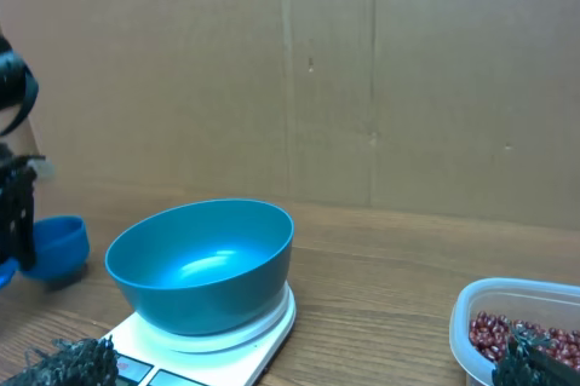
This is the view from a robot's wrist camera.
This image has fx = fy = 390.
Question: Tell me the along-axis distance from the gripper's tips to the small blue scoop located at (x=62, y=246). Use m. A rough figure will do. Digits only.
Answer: 0.32

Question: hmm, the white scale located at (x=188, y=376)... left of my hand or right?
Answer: left

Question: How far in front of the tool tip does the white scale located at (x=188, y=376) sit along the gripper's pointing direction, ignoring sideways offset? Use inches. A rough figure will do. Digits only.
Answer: 6

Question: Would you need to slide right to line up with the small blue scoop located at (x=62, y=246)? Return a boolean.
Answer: False

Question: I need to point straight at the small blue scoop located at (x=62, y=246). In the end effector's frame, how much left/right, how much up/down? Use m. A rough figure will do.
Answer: 0.28 to the left, 0.14 down

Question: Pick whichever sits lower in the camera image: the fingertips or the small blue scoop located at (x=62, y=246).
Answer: The fingertips

